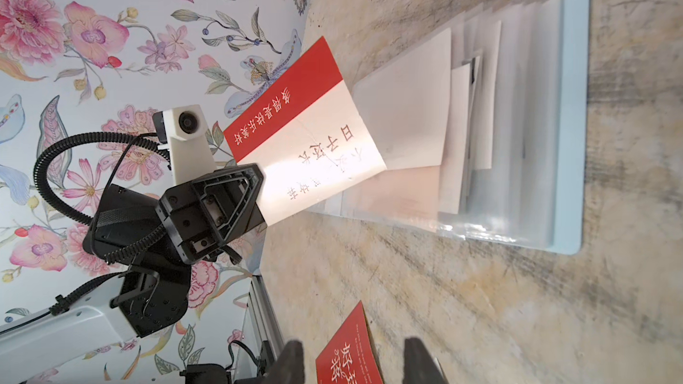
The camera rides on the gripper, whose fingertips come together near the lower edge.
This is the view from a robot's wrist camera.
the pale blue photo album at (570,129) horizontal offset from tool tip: 12.1 cm right.
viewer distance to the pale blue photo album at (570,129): 17.9 cm.
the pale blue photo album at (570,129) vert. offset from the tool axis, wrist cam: 3.2 cm up.
